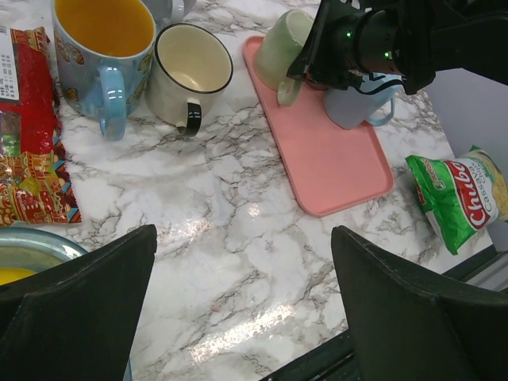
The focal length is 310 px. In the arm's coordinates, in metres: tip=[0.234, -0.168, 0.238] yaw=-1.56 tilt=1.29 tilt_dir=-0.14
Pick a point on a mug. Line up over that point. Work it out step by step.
Mug: at (284, 44)
Going straight down, the gripper lands at: (155, 280)
Error right in the image ~ 0.121 m
Error up in the image ~ 0.314 m
Image right, in the arm's axes = (cos(yaw), sin(yaw)) = (cos(-1.56), sin(-1.56)) = (0.011, -1.000)
Image up, in the arm's axes = (-sin(yaw), cos(yaw)) = (1.000, 0.011)
Move = error right * image right + error up * image up = 0.121 * (0.011, -1.000) + 0.314 * (1.000, 0.011) = (0.315, -0.118) m
Target = tip + move = (0.234, -0.168) + (0.315, -0.118) = (0.549, -0.286) m
Distance to move = sqrt(0.315**2 + (-0.118)**2) = 0.336 m
Lined up already (within 0.02 m)? 0.336 >= 0.02, so no
